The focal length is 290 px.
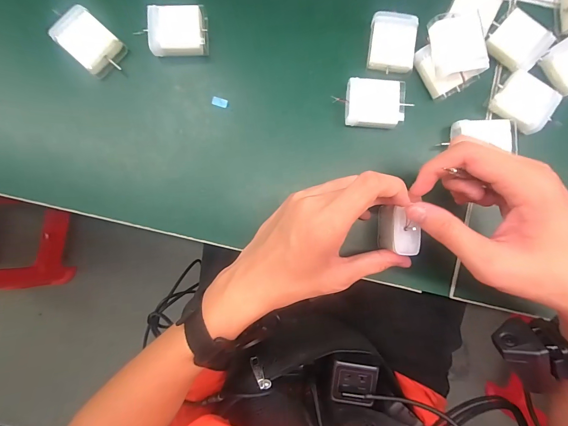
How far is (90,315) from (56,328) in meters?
0.104

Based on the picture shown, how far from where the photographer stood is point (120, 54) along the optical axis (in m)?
0.281

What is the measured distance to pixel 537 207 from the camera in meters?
0.176

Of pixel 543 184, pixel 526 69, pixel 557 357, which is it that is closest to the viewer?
pixel 543 184

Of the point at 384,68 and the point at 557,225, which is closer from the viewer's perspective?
the point at 557,225

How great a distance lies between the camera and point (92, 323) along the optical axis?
1.102 m

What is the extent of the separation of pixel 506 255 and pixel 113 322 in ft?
4.269

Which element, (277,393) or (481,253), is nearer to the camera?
(481,253)

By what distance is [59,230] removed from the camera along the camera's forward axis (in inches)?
35.20

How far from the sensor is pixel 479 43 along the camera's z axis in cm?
24.9

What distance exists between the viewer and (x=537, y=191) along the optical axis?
0.174 metres

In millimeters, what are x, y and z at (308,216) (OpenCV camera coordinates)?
(17, 2, 204)

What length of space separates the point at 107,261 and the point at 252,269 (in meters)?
0.992

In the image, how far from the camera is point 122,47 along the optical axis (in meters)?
0.279

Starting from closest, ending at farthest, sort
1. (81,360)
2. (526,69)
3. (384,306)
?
(526,69)
(384,306)
(81,360)

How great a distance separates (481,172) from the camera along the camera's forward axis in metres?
0.189

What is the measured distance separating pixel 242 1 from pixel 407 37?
0.160 metres

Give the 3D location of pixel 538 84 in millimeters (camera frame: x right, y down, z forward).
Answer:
(232, -117, 261)

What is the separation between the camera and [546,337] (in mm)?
235

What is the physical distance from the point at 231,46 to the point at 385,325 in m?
0.379

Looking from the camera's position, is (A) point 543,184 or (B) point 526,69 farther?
(B) point 526,69

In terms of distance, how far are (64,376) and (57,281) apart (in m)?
0.390

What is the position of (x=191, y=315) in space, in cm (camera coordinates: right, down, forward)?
(-7.8, 8.7, 25.0)
